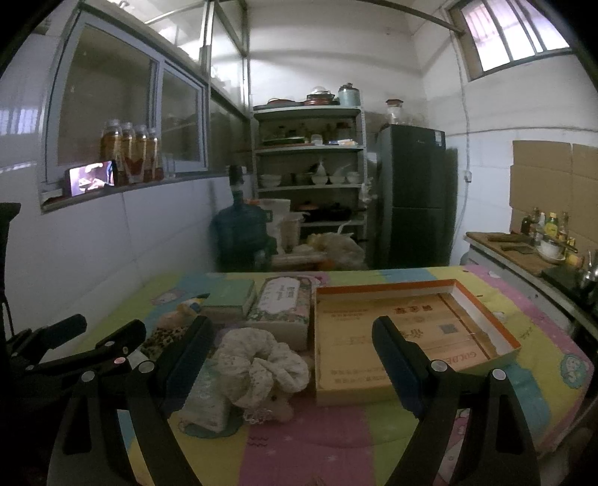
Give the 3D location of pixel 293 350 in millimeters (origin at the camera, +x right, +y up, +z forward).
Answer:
(-1, -134, 305)

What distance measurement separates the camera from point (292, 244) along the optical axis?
1.61 meters

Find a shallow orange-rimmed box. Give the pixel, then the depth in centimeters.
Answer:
(407, 329), 32.0 centimeters

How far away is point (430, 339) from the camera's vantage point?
0.29m

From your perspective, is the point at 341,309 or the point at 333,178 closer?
the point at 341,309

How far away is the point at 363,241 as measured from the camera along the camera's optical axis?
2.16 m

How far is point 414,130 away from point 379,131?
0.45 m

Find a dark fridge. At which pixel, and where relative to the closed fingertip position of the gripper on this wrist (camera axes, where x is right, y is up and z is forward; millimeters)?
[415,194], offset (1054, 561, 1634)

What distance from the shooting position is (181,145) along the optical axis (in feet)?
3.06

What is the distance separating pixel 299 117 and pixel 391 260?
1640 mm

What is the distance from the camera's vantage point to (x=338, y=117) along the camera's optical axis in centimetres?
201.5

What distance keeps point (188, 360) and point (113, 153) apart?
0.60 meters

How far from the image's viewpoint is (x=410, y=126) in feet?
5.01

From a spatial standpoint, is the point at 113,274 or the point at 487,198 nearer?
the point at 113,274

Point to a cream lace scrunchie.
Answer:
[261,360]

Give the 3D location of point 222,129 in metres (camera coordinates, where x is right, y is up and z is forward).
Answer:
(-0.537, 0.944, 1.488)

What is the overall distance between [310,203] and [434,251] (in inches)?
52.16

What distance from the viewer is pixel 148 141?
544mm

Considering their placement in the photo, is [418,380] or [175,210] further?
[175,210]

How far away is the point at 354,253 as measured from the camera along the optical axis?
3.960ft
